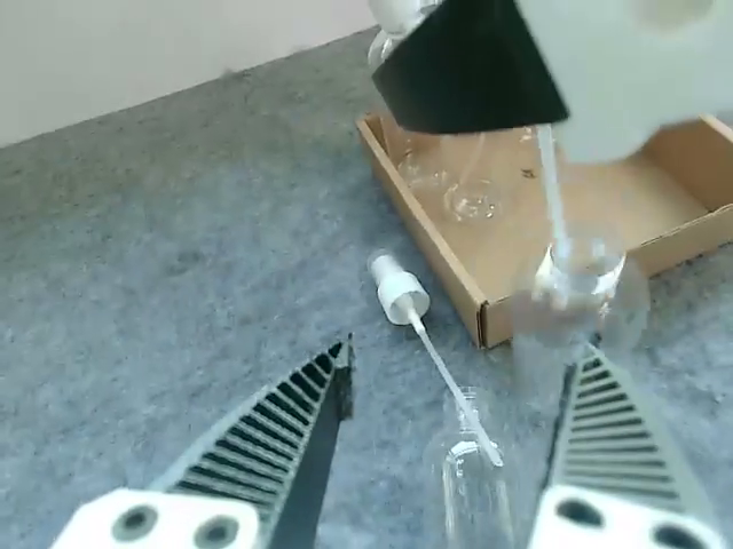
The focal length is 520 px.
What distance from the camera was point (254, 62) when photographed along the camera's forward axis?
1.455 feet

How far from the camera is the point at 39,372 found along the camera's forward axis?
0.977 ft

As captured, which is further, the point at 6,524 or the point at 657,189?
the point at 657,189

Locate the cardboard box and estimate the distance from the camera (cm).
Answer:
(435, 245), 24.3 cm

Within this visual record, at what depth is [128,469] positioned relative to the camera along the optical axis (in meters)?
0.25

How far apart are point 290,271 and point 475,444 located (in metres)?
0.14

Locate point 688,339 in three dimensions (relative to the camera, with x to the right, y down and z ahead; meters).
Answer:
(0.146, 0.030, 0.235)

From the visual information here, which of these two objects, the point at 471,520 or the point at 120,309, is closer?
the point at 471,520

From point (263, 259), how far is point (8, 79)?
0.929 feet

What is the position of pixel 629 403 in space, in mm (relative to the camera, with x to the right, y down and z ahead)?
(49, 24, 97)

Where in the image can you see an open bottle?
[578, 280]

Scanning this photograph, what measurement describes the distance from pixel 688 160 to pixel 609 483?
25.0 centimetres

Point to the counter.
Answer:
(173, 287)

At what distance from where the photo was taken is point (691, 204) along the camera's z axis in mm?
275

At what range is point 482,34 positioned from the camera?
7.7 cm

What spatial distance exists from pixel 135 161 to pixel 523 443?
1.114 feet

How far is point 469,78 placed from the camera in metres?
0.08

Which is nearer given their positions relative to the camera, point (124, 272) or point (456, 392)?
point (456, 392)

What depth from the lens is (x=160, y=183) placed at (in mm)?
376

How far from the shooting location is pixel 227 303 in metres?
0.30
